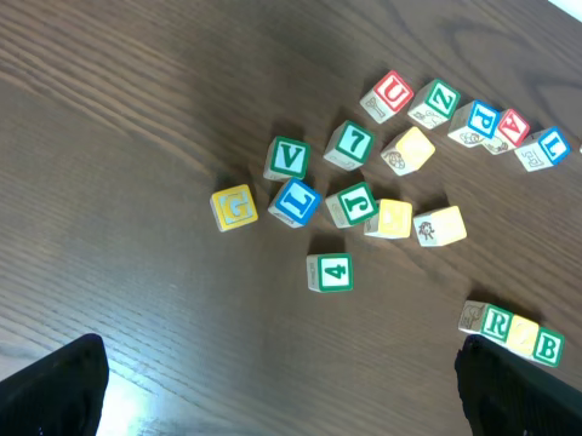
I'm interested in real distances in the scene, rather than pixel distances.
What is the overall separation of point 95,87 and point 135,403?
259 mm

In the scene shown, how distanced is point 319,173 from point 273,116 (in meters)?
0.066

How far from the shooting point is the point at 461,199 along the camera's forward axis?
1.307 feet

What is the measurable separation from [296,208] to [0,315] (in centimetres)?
24.1

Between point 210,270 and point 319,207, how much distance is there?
0.367 feet

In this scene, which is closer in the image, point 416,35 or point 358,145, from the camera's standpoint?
point 358,145

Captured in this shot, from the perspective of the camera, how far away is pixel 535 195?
422 millimetres

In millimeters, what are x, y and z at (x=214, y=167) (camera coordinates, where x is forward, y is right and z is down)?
(339, -67, -43)

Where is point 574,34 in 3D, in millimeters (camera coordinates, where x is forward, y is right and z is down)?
(458, 324, -211)

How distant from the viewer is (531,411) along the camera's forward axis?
6.8 centimetres

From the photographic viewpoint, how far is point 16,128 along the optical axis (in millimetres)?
303

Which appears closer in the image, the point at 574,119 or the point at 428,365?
the point at 428,365

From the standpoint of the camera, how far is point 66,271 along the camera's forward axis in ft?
0.993

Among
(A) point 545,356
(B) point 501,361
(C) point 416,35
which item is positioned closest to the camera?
(B) point 501,361

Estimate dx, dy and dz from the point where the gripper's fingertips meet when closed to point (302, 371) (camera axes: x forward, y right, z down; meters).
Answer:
(0.248, 0.014, 0.100)

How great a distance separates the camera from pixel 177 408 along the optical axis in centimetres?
31.4

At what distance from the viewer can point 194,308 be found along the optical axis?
325mm

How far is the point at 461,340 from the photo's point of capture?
38.5 centimetres

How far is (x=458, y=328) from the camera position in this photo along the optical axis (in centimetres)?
38.5

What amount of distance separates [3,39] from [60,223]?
0.511 ft

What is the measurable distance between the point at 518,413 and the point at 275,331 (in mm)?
281

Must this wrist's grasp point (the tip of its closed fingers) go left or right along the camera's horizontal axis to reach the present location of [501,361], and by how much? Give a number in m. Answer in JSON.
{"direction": "right", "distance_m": 0.046}

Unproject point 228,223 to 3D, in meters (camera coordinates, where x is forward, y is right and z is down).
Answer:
(0.308, -0.049, 0.004)

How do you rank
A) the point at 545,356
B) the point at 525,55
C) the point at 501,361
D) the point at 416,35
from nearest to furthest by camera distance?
the point at 501,361, the point at 545,356, the point at 416,35, the point at 525,55

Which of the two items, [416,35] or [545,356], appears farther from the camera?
[416,35]

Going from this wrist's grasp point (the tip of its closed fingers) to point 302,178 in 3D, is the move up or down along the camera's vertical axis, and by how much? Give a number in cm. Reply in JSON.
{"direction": "up", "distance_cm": 6.6}

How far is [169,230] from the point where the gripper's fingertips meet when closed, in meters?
0.251
